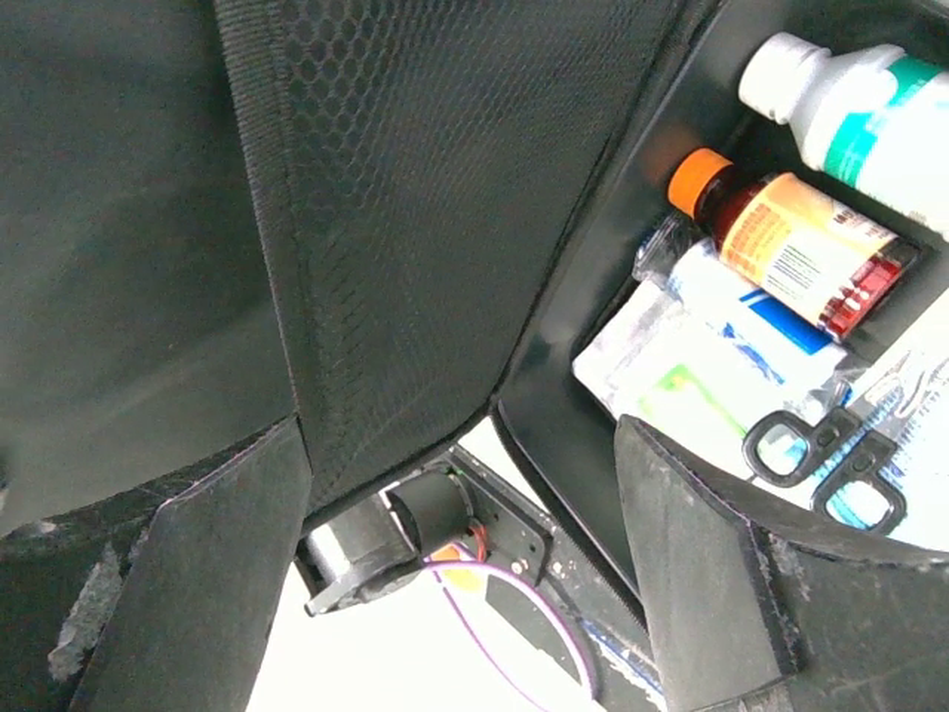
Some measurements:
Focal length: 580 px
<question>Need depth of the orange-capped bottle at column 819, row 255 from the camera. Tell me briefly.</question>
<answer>Around 22 cm.</answer>
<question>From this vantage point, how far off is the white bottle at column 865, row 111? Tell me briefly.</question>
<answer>Looks like 20 cm.</answer>
